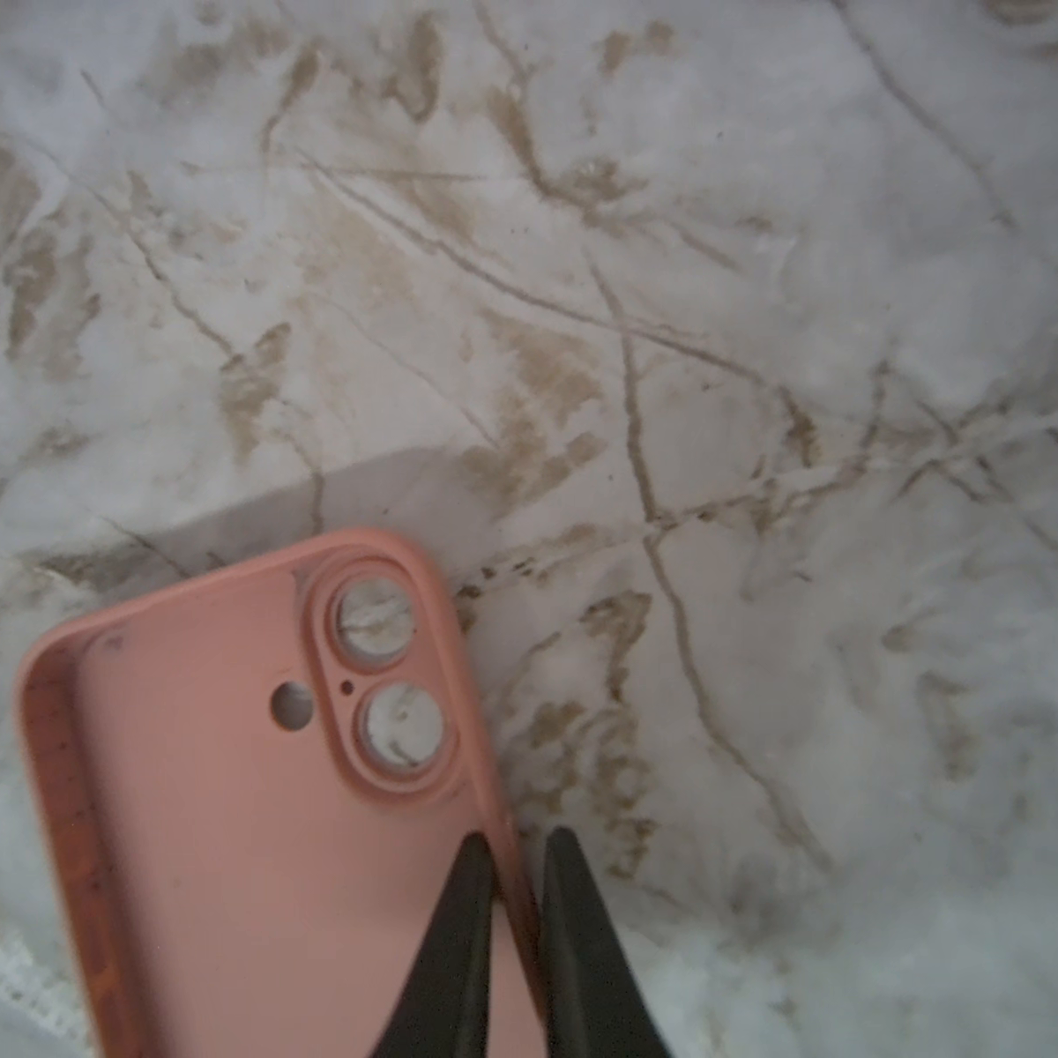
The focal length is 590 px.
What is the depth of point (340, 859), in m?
0.10
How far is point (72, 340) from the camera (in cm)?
11.1
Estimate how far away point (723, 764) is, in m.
0.10
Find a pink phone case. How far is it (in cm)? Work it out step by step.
Location: (248, 853)
Edges: (60, 891), (498, 778)
Span in the image = √((498 - 60)² + (891 - 778)²) = 452 px
Actual span ≈ 7.8 cm
Distance = focal length × actual span / span in the image = 590 × 7.8 / 452 = 10.2 cm
